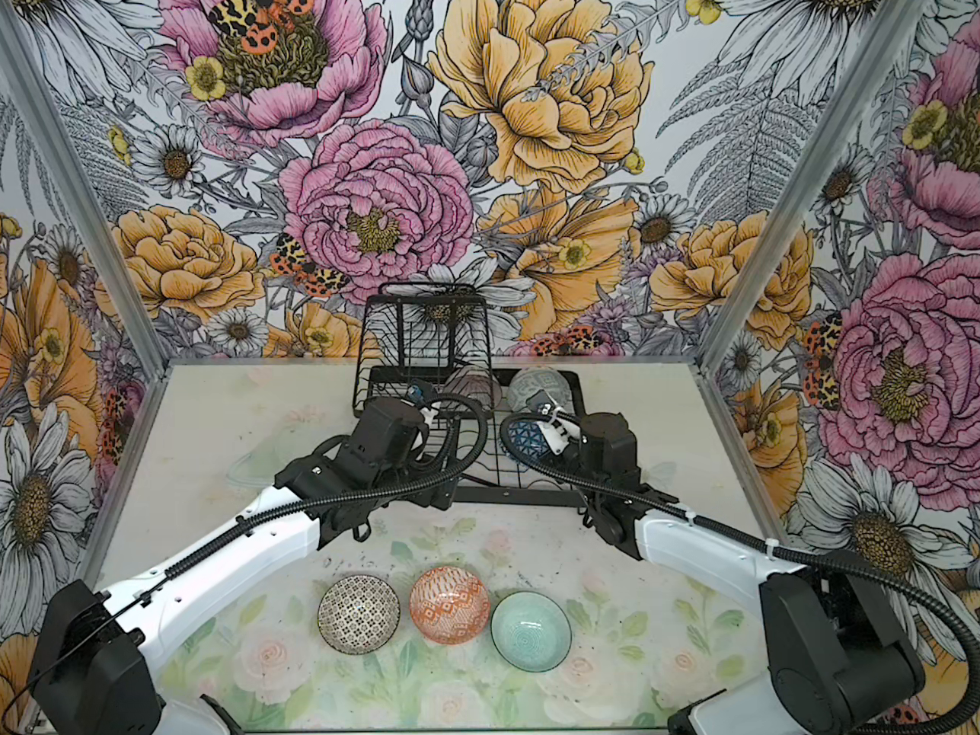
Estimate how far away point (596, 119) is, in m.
0.90
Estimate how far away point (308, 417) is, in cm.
114.9
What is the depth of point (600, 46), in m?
0.83
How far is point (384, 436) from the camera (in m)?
0.58
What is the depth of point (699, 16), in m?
0.80
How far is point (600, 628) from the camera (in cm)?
87.9
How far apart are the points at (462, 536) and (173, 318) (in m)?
0.74
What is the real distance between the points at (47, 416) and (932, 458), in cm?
125.3
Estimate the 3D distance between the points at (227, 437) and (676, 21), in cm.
98.4
